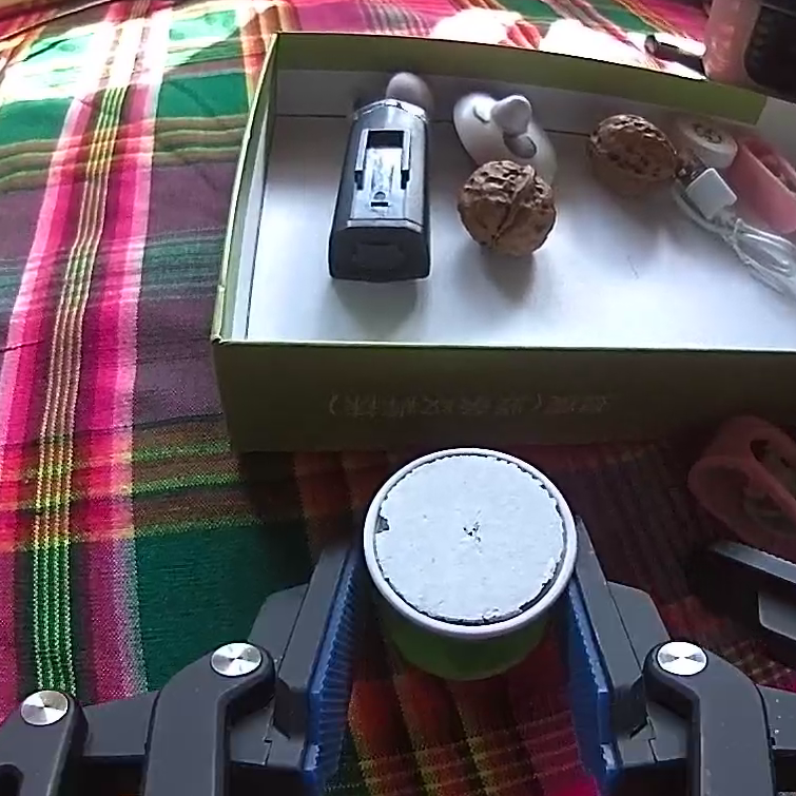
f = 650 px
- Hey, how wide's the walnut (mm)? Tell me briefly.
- It measures about 28 mm.
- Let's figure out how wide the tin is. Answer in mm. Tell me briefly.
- Something like 33 mm.
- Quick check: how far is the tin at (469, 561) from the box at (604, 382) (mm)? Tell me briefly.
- That's roughly 51 mm.
